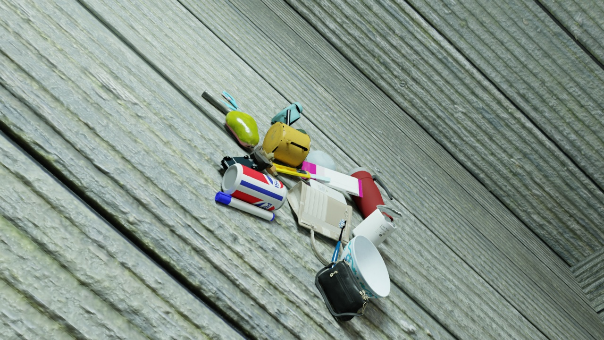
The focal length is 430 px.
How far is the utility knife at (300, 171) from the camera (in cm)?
117.7
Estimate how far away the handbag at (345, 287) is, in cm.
88.6
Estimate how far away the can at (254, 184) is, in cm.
93.9
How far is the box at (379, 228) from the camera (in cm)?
116.2
